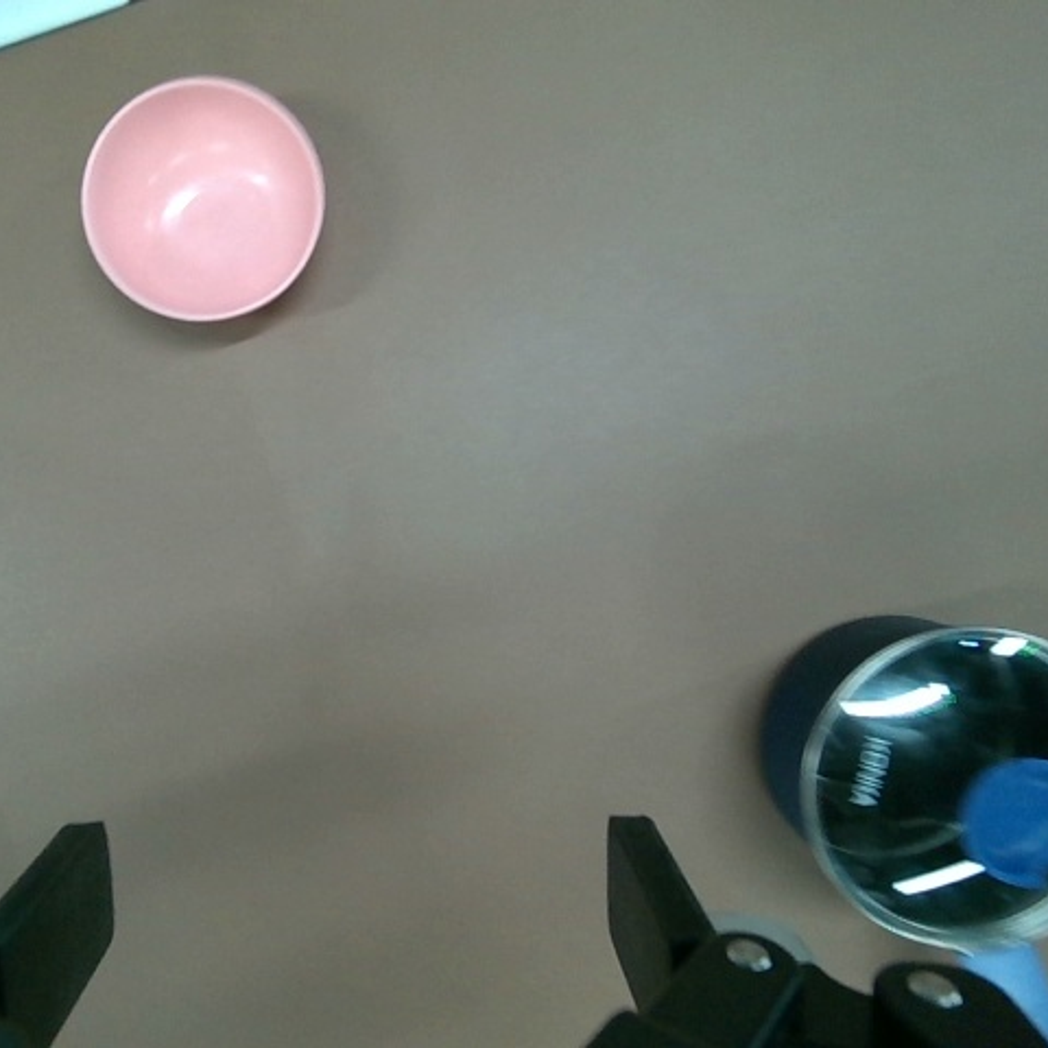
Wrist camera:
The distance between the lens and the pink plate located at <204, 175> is 49.8 cm.
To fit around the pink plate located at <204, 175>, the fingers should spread 13.5 cm.
